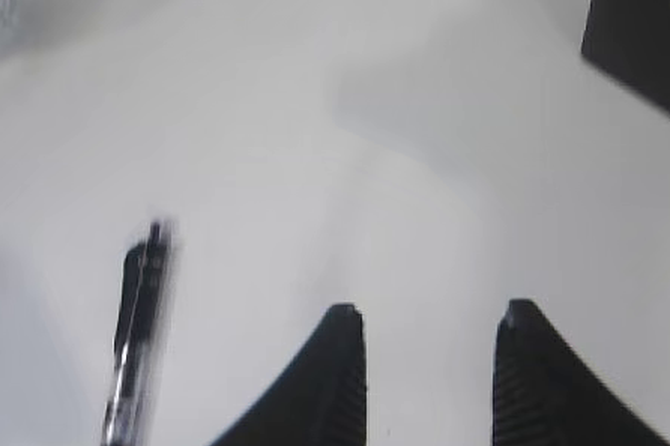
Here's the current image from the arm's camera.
Q1. To keep clear of the black pen at pixel (146, 262), should the operator jog the gripper to the left or right, as seen in the camera image?
A1. Right.

Q2. Does dragging the black pen at pixel (146, 262) leftward take it away from the middle of the image?
A2. Yes.

